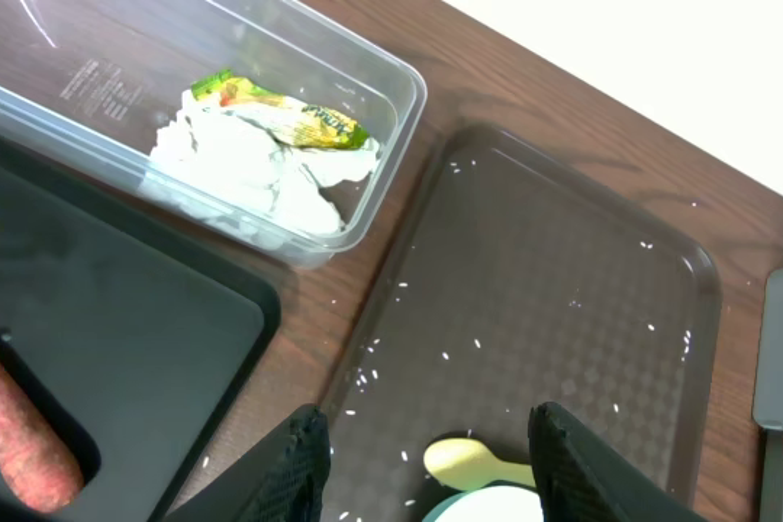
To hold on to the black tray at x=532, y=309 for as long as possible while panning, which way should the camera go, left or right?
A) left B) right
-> B) right
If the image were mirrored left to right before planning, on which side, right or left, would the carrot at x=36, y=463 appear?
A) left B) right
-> B) right
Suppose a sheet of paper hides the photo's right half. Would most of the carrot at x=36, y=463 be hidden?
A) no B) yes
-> A) no
